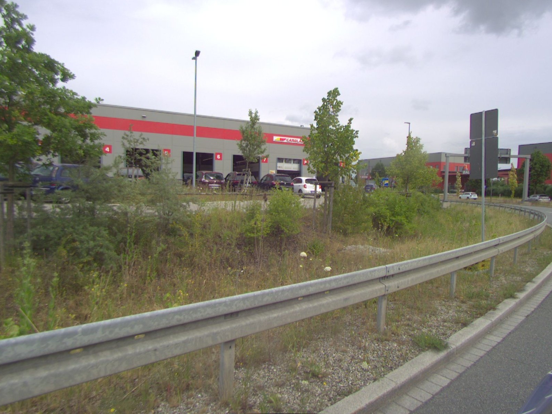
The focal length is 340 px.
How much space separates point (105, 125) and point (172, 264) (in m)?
25.6

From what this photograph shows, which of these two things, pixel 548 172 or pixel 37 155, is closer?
pixel 37 155

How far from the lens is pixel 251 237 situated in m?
10.9

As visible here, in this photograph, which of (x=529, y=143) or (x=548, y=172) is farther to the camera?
(x=529, y=143)

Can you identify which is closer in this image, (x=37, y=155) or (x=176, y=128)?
(x=37, y=155)

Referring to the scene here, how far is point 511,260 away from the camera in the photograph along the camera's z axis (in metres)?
8.27

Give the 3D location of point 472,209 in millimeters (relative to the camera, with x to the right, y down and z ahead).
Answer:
(22826, 247, 39148)

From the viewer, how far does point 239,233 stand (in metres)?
11.5

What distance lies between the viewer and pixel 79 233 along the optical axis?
816cm

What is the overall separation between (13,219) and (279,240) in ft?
24.3

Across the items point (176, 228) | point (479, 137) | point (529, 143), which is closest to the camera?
point (479, 137)

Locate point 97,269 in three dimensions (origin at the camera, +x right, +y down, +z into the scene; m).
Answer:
(-4.37, 1.47, 8.52)

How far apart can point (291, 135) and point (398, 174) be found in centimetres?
1911

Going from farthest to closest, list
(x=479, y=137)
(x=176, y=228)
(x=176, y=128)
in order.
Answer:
1. (x=176, y=128)
2. (x=176, y=228)
3. (x=479, y=137)

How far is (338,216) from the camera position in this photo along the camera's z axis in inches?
531

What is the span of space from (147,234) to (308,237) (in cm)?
545

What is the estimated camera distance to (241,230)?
1025 centimetres

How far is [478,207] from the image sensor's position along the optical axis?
36.4m

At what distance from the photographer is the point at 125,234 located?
29.6 feet

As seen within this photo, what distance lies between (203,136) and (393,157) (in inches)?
778

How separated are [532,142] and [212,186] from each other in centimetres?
8354

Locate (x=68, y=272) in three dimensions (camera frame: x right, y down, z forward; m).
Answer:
(-4.69, 1.42, 7.91)

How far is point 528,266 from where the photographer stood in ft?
24.0
